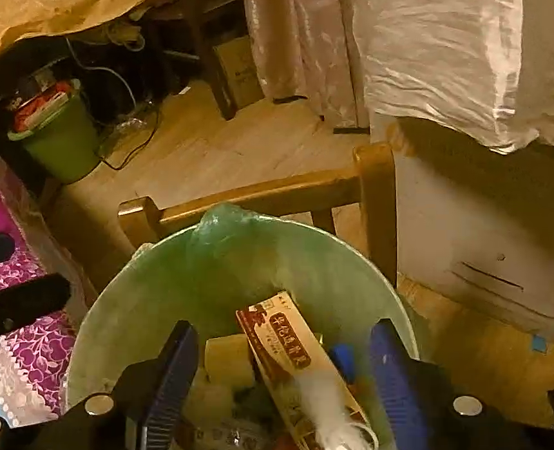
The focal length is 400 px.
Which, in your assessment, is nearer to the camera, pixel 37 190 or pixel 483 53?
pixel 483 53

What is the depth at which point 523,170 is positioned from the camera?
46.0 cm

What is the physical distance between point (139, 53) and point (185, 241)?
141.7 centimetres

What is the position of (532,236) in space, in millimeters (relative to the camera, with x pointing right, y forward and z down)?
(396, 524, 18)

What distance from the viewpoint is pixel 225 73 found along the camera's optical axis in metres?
1.362

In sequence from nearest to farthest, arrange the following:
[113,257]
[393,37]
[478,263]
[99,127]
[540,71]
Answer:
[540,71] → [393,37] → [478,263] → [113,257] → [99,127]

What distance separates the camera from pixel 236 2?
1.220 metres

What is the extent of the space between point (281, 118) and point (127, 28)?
0.721m

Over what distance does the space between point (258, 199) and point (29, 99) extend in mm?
1315

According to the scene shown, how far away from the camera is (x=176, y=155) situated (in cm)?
137.2

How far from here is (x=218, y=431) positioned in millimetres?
310

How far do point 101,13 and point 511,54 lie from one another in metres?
1.375

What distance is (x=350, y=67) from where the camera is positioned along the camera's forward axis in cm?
108.1

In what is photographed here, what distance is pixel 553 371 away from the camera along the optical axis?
2.080ft

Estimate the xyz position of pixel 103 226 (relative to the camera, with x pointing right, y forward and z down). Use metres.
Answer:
(-0.573, 1.221, 0.006)

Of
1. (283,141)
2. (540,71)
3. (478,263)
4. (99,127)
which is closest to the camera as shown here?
(540,71)

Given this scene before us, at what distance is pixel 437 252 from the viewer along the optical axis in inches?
27.92

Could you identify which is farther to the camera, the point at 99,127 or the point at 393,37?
the point at 99,127

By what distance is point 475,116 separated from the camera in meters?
0.260

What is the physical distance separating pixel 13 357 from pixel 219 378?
0.205 m

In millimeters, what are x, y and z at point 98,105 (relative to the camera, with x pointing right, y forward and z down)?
(-723, 1435, -481)

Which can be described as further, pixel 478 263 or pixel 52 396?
pixel 478 263

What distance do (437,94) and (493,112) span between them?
6.7 cm
